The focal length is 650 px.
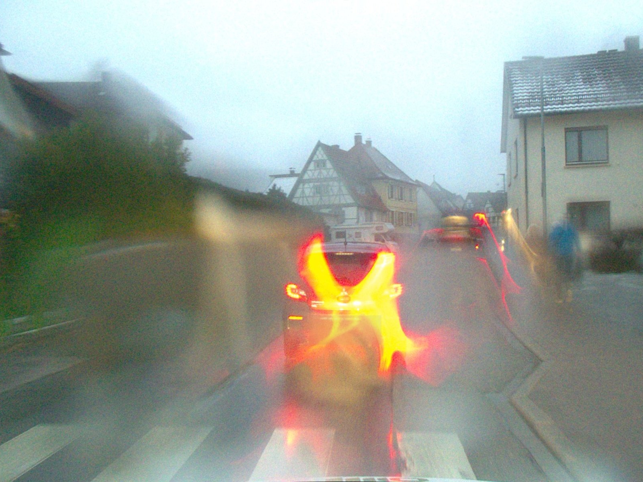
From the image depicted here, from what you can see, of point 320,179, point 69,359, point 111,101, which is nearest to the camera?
point 69,359

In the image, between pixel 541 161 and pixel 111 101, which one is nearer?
pixel 541 161

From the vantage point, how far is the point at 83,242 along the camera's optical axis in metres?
16.1

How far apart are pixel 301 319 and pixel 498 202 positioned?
157ft

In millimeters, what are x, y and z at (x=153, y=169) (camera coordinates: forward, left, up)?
(17297, 4429, 1802)

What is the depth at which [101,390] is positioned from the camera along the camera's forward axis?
1609cm

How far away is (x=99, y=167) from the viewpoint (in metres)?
16.7

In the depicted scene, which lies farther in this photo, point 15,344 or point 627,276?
point 627,276

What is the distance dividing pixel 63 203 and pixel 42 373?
8.76m

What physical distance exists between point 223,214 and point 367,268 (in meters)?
14.6

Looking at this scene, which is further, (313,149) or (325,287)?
(313,149)

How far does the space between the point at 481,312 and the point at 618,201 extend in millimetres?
13253

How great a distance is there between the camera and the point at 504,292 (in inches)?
707

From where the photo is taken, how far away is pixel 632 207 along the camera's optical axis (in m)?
24.0

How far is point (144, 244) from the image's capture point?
17062 millimetres

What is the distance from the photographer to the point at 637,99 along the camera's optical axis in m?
23.9

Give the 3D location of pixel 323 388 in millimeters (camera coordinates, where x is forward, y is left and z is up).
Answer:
(7576, -28, -1641)

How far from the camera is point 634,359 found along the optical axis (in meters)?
7.75

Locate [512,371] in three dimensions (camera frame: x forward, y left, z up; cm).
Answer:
(770, -229, -149)

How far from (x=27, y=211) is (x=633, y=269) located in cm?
1616

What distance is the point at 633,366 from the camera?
290 inches

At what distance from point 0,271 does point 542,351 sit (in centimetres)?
1276

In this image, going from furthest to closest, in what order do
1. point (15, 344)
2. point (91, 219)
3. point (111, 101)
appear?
point (111, 101)
point (91, 219)
point (15, 344)
